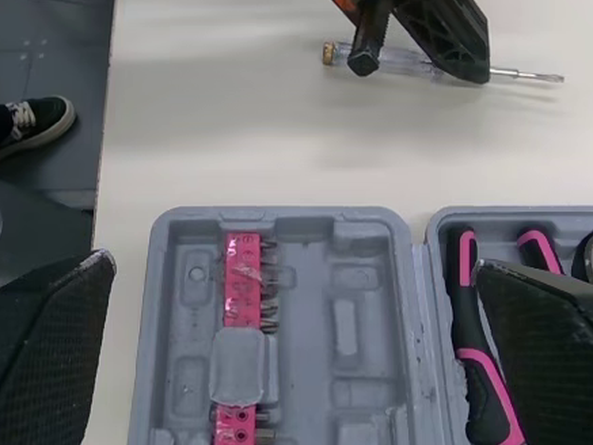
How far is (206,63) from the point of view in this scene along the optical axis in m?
0.316

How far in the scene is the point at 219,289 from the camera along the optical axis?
248 mm

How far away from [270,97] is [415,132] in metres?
0.082

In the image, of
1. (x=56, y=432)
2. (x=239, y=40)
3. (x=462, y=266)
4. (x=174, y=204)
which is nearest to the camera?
(x=56, y=432)

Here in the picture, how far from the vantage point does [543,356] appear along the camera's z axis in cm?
8.1

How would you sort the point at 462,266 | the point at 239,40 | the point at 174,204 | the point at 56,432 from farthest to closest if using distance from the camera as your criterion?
the point at 239,40 > the point at 174,204 > the point at 462,266 > the point at 56,432

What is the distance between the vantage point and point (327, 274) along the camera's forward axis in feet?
0.817

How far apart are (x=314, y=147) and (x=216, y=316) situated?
105 millimetres

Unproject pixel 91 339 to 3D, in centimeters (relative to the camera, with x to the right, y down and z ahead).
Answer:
(-3.4, 2.0, 8.7)

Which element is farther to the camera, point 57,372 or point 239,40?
point 239,40

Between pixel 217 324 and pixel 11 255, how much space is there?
20.3 cm

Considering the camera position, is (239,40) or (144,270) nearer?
(144,270)

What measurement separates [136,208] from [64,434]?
0.211 meters

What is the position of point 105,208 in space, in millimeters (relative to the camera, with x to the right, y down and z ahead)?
(-100, -7, 274)

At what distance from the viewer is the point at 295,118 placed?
0.296 metres

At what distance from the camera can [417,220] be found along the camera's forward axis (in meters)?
0.269

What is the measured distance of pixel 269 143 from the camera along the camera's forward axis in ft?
0.948

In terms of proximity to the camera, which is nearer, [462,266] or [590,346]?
[590,346]

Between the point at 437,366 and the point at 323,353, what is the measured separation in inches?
1.87

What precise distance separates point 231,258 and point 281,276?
2.5 cm

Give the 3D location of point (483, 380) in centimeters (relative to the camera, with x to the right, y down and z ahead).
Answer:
(7.6, 6.5, 22.2)

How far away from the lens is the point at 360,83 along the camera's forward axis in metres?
0.306

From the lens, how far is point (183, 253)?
0.837 ft
